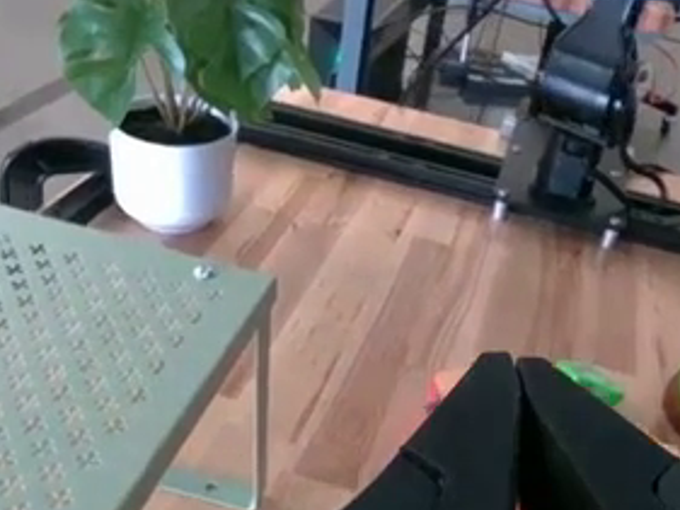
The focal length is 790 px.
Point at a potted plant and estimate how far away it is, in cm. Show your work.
Location: (185, 18)
Endpoints: (89, 103), (304, 15)
Size in the image = sqrt((304 - 89)^2 + (103 - 15)^2) = 232 px
Physical size: about 15.4 cm
Depth = focal length * physical size / size in the image = 790 * 15.4 / 232 = 52.4 cm
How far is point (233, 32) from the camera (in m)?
0.514
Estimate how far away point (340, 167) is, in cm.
78.6
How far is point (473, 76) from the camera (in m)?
2.982
